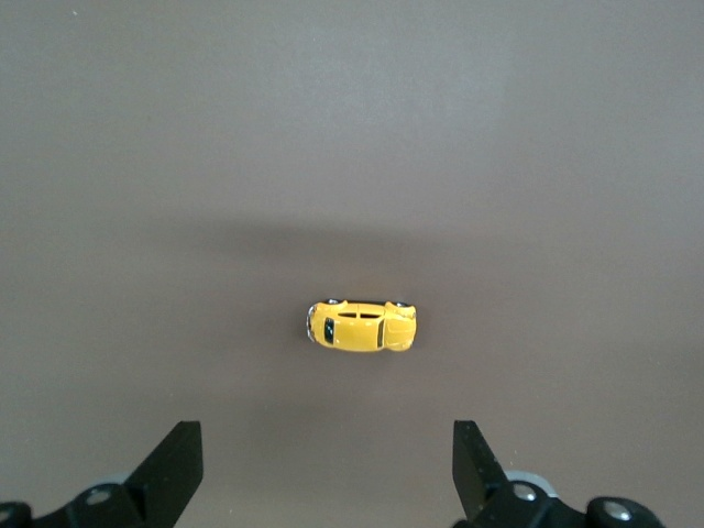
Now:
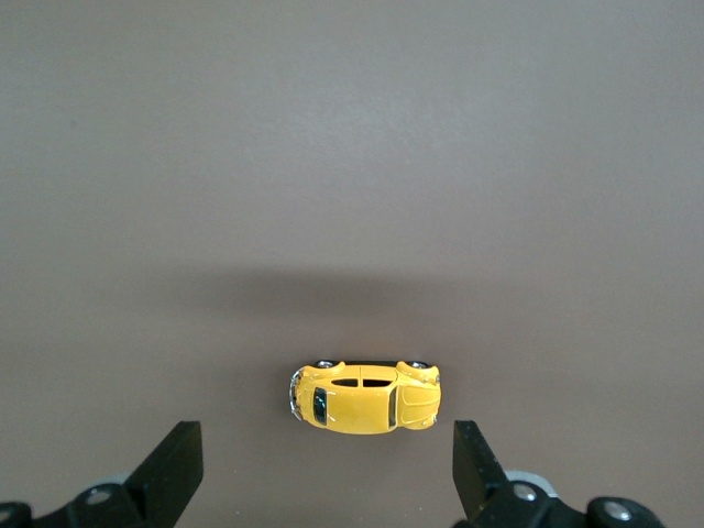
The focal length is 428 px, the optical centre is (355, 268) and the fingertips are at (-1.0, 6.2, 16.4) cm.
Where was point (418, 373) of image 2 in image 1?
[400, 310]
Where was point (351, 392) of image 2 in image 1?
[351, 322]
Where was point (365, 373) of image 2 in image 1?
[362, 309]
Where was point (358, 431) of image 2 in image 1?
[355, 349]
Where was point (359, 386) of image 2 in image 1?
[357, 318]
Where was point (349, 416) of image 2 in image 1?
[349, 339]
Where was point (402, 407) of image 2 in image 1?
[387, 334]
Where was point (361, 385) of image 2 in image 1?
[358, 317]
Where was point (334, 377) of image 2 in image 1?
[340, 311]
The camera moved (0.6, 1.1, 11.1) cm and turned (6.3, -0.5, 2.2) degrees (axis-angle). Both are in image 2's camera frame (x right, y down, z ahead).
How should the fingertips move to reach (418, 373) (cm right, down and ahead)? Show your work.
Same point in image 1: (400, 310)
Lens distortion: small
With the camera's turn undone = (400, 310) rotated by (-6.3, 0.5, -2.2) degrees = (407, 356)
Shift in y = 356 - 373 = -17 px
Pixels from centre = 356 - 268 = 88 px
Depth = (focal length · move down - pixels from centre · move ahead) / shift = (428 · 1.1 - 88 · 11.1) / (-17) = (470.8 - 976.8) / (-17) = -506 / (-17) = 29.8 cm
Right of the camera = (x - centre x) · depth / focal length = (418 - 355) · 29.8 / 428 = 4.4 cm
Down from the camera = (y - centre y) · depth / focal length = (373 - 268) · 29.8 / 428 = 7.3 cm
Offset = (right, down, depth) - fingertips = (4.4, 7.3, 29.8) - (-1.0, 6.2, 16.4) = (5.4, 1.1, 13.4) cm
Between the fingers? no
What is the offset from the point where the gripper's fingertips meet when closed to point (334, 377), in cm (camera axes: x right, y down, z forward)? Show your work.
Same point in image 1: (340, 311)
Lens distortion: small, but the shift is too small to rely on once the turn is undone
Estimated depth ≈ 29.7 cm
Right of the camera = (x - centre x) · depth / focal length = (334 - 355) · 29.7 / 428 = -1.5 cm
Down from the camera = (y - centre y) · depth / focal length = (377 - 268) · 29.7 / 428 = 7.6 cm
Offset = (right, down, depth) - fingertips = (-1.5, 7.6, 29.7) - (-1.0, 6.2, 16.4) = (-0.5, 1.4, 13.3) cm
Between the fingers? no
